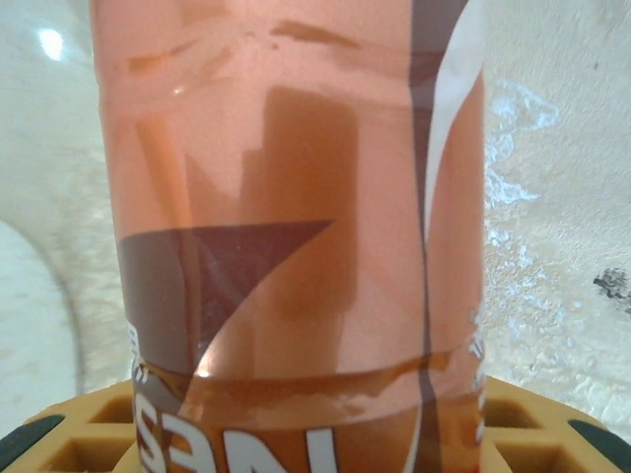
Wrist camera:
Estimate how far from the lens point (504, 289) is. 172 millimeters
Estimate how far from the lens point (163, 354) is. 53 millimeters
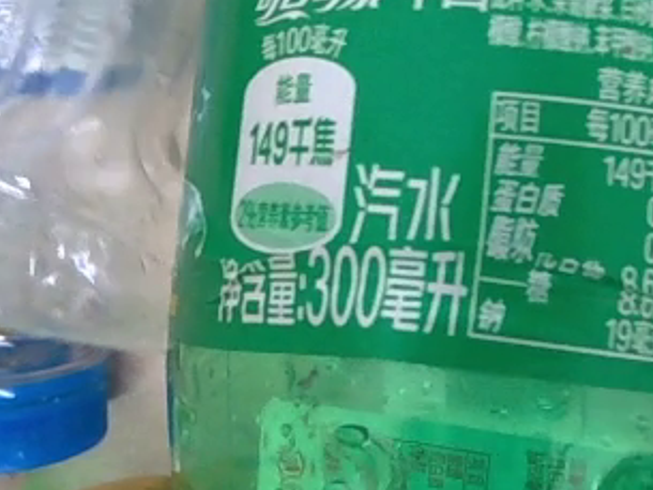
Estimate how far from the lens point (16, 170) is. 165 millimeters
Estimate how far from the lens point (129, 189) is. 170 millimeters
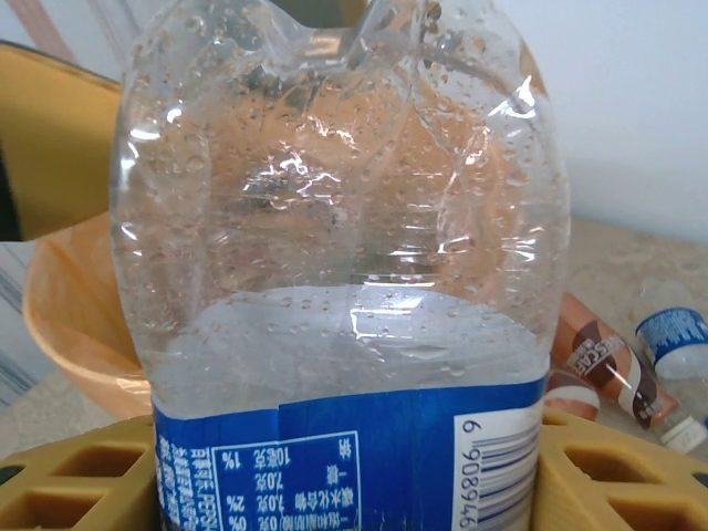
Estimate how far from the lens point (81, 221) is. 135 millimeters
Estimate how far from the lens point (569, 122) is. 553 millimeters
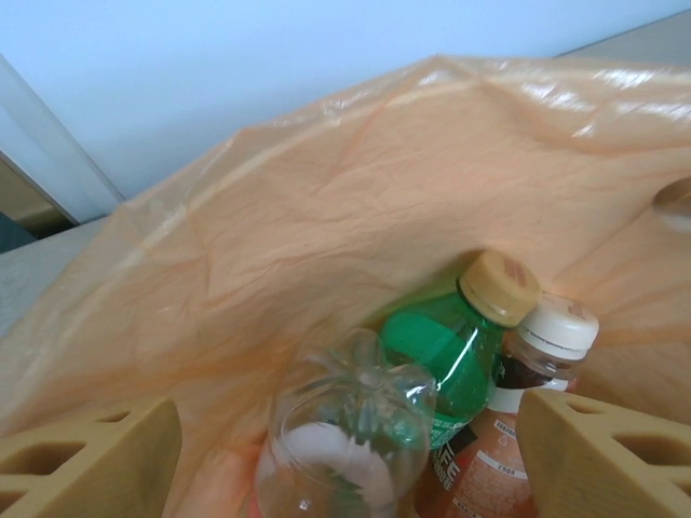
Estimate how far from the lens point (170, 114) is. 441 millimeters
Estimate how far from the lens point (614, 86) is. 112 millimeters
